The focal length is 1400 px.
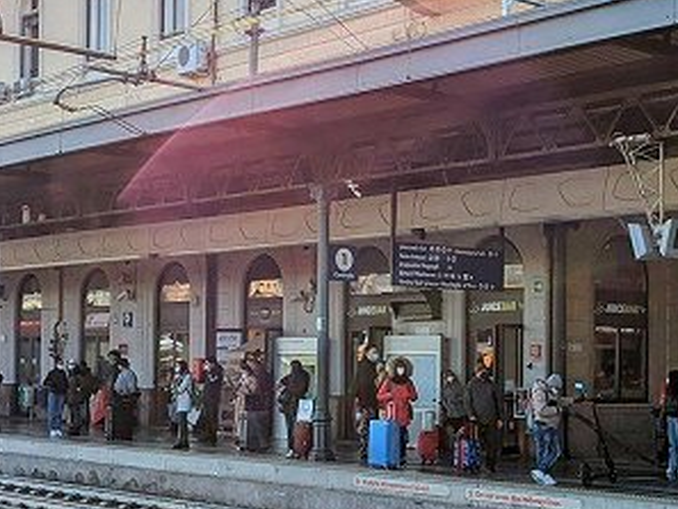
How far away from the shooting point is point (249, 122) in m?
19.3

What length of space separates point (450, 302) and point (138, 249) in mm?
7394

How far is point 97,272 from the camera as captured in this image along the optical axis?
34854 mm

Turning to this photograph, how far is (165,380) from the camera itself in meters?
32.3

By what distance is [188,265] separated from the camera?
31.4 metres

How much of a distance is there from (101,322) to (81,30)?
7743 millimetres

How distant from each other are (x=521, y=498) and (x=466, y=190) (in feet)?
23.5

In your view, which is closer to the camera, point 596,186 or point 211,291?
point 596,186

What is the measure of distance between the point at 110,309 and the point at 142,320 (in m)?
1.56

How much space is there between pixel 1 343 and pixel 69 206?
10.0 m

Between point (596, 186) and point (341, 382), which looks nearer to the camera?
point (596, 186)

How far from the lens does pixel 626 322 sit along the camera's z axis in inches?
994

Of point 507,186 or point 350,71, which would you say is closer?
point 350,71

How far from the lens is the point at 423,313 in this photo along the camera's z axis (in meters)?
26.1

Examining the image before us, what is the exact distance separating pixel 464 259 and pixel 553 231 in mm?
3323

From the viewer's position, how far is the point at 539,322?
23759 mm

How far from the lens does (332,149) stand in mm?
20929

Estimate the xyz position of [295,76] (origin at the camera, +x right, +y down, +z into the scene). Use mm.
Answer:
(-539, -2242, 17903)

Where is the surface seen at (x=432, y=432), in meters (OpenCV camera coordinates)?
(1.44, 2.73, 21.36)

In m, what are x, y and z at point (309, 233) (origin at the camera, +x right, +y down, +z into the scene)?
(-0.52, -0.36, 25.18)

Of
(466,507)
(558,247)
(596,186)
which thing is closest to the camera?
(466,507)

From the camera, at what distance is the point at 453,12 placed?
85.7ft

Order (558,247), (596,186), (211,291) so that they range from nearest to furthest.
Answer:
(596,186)
(558,247)
(211,291)
